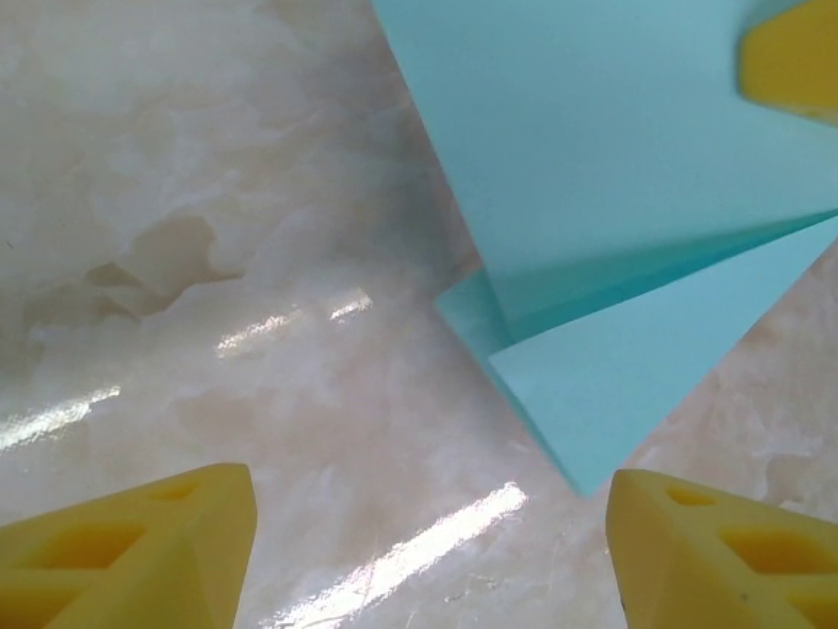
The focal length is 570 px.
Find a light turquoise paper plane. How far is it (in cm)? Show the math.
Location: (568, 58)
Edge pixels: (465, 218), (833, 129)
Size in the image = sqrt((833 - 465)**2 + (218 - 129)**2) = 379 px
Real size ~ 7.8 cm
Distance = focal length * real size / size in the image = 570 * 7.8 / 379 = 11.7 cm
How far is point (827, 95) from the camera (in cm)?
10.3
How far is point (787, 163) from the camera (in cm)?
11.7
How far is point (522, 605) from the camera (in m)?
0.23
